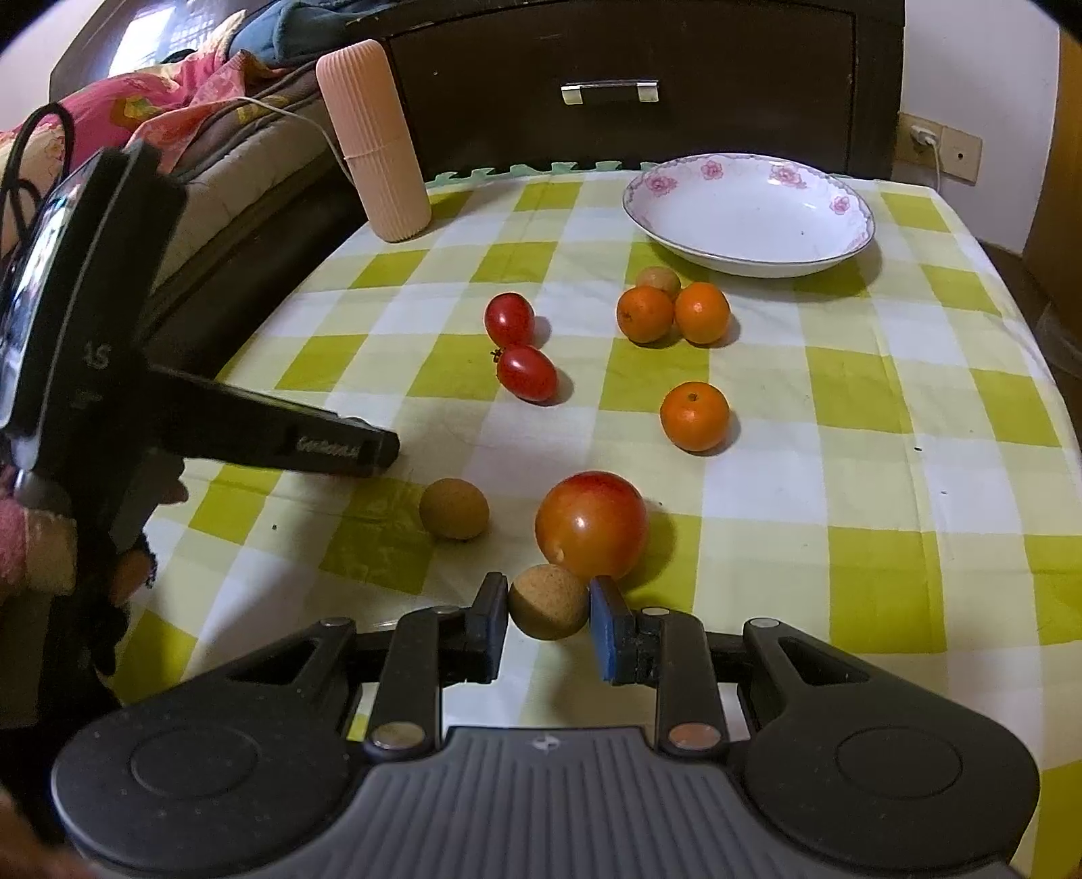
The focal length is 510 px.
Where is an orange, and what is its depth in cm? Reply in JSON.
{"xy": [693, 410], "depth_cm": 21.8}
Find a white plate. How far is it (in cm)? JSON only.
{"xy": [745, 215], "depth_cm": 33.4}
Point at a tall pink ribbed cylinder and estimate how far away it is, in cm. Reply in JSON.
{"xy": [355, 78], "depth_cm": 28.2}
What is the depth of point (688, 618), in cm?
9.6
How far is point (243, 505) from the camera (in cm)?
25.5
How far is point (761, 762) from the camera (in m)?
0.050
